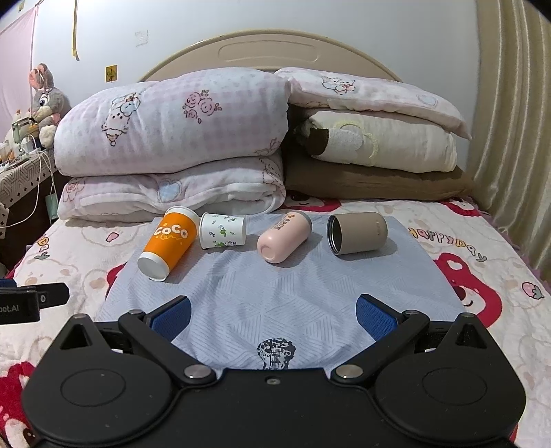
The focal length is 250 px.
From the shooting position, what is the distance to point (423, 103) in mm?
575

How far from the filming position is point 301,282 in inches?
16.53

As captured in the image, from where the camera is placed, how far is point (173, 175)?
1.915ft

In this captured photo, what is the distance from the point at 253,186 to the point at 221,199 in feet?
0.271

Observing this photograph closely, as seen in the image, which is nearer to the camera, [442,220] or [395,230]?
[395,230]

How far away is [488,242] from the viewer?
1.786 ft

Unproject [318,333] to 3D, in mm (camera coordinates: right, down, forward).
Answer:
(62, 128, 333)

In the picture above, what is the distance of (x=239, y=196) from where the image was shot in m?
0.582

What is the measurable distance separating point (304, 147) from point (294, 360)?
573 millimetres

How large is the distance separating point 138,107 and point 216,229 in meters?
0.351

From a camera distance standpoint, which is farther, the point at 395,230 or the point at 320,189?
the point at 320,189

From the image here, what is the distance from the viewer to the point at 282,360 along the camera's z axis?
30.1 centimetres

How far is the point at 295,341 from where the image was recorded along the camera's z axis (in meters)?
0.324

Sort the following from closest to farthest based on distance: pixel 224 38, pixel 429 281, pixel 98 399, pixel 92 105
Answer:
pixel 98 399 → pixel 429 281 → pixel 92 105 → pixel 224 38

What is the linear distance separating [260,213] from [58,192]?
113.7 cm

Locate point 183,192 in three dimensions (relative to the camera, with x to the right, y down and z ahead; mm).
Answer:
(-209, -112, 573)

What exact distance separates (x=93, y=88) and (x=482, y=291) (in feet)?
5.681

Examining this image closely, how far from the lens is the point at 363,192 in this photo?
69.4cm

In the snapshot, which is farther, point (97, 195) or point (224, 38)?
point (224, 38)

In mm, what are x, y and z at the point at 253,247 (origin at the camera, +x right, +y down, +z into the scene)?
(-37, 14, 501)

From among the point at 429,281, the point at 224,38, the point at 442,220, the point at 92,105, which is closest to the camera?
the point at 429,281

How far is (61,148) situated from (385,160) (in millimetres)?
873

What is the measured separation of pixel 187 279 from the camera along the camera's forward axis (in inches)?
16.81
